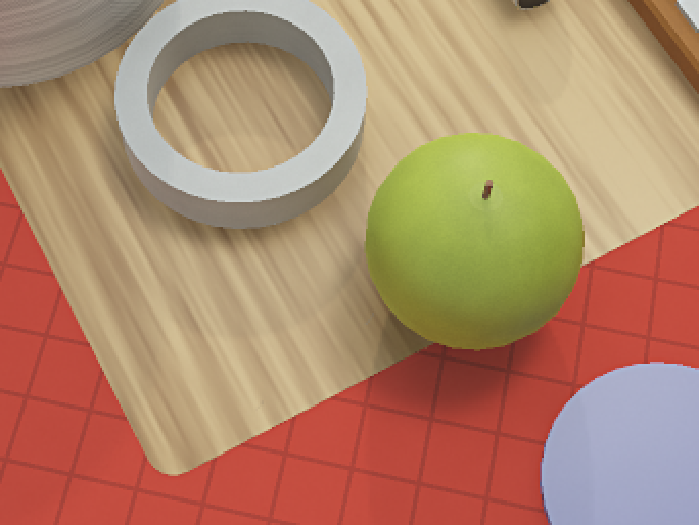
Relative to the camera, point [227, 193] sits at a depth of 523 millimeters.
In this image, the depth of point [9, 31] is roughly 529 millimeters.
Relative to the camera, point [405, 172] sits at a depth of 486 millimeters.
Seen from the camera, point [403, 319] lies at a depth of 494 millimeters.
